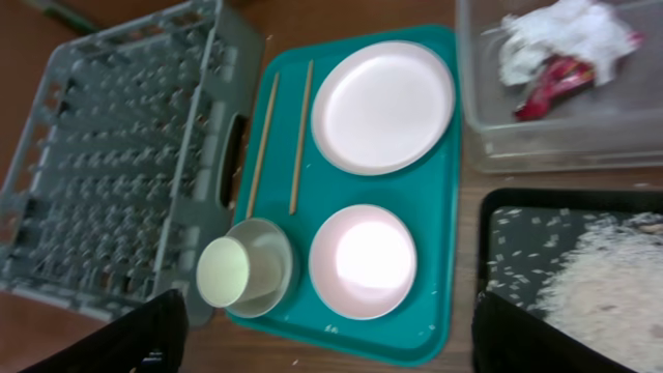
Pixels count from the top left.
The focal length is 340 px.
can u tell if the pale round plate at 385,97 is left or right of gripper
Pretty sure it's right.
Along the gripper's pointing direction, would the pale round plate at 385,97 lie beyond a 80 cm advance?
No.
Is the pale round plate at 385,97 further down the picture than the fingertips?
No.
